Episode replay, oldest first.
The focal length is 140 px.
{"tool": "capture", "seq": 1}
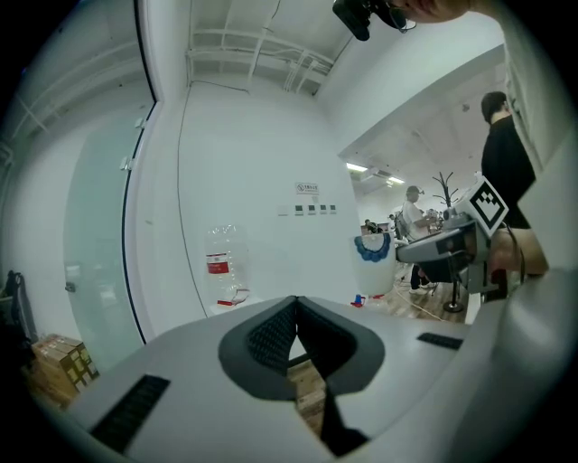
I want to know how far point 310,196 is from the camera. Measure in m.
1.31 m or so.

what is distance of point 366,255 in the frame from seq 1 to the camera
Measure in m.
Looks like 0.18 m.

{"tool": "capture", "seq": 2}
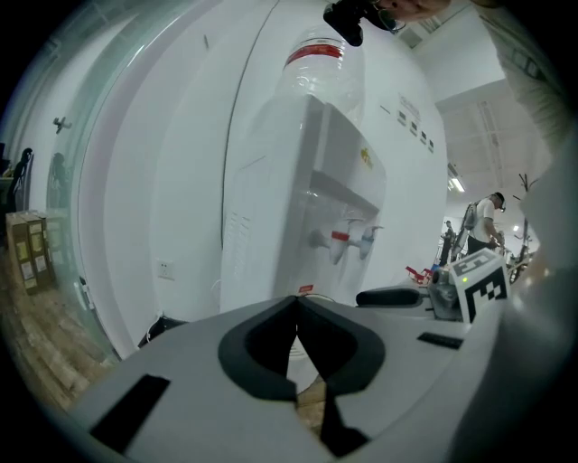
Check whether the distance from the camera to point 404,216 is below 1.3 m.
Yep

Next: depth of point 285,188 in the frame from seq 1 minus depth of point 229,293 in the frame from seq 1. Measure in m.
by 0.53 m

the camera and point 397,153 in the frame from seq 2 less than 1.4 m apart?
Yep

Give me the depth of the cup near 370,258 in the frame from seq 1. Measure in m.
It's roughly 0.17 m from the lens.

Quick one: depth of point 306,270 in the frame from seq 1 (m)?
1.19 m, roughly.

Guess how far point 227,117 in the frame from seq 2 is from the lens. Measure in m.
I'd estimate 0.41 m.

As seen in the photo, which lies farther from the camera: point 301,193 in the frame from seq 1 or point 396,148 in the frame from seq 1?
Point 396,148 in the frame from seq 1.

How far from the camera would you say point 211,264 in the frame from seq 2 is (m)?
0.50 m from the camera.

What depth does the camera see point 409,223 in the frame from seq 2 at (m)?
0.72 m from the camera.

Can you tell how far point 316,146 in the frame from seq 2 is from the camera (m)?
Estimated at 0.14 m.

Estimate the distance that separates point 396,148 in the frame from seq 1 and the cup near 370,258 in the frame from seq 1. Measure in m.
About 5.05 m apart.

